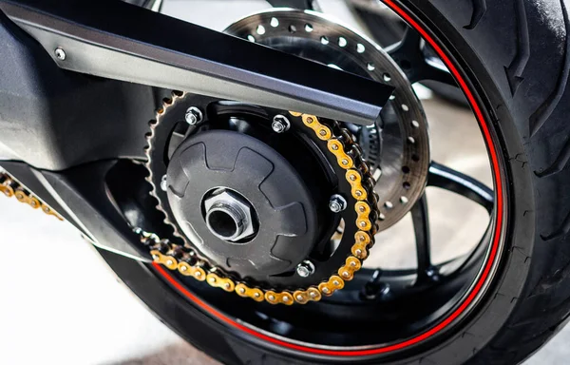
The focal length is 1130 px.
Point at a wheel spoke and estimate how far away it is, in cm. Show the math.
Location: (423, 240)
Edge pixels: (420, 198), (426, 281)
Apparent span = sqrt((426 - 420)^2 + (281 - 198)^2) = 83 px
Actual span: about 9.1 cm
Distance from the camera = focal length * actual span / apparent span = 1130 * 9.1 / 83 = 123.9 cm
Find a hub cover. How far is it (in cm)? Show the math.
Location: (241, 202)
Edge pixels: (179, 145), (304, 258)
Apparent span = sqrt((304 - 179)^2 + (258 - 145)^2) = 169 px
Actual span: about 15.5 cm
Distance from the camera = focal length * actual span / apparent span = 1130 * 15.5 / 169 = 103.6 cm
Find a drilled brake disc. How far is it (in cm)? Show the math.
Location: (364, 63)
Edge pixels: (290, 9), (425, 186)
Apparent span = sqrt((425 - 290)^2 + (186 - 9)^2) = 223 px
Actual span: about 21.9 cm
Distance from the camera = focal length * actual span / apparent span = 1130 * 21.9 / 223 = 111.0 cm
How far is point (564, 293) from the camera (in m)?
1.01
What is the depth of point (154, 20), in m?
1.01
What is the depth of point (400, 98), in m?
1.12
